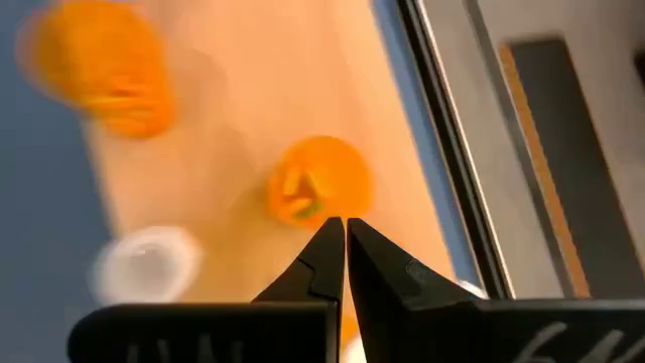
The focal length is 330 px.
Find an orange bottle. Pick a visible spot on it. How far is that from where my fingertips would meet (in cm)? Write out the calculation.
Where the fingertips would meet: pixel (352, 234), depth ≈ 10.9 cm
Orange bottle: pixel (317, 190), depth ≈ 20.5 cm
Forward = object depth − fingertip depth = 20.5 − 10.9 = 9.6 cm
Right of the fingertips ≈ -1.2 cm
Down from the fingertips ≈ -1.2 cm
Distance = √(forward² + right² + down²) = √(9.6² + (-1.2)² + (-1.2)²) = 9.7 cm
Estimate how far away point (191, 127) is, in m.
0.20
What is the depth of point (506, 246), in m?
1.46
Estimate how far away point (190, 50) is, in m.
0.20
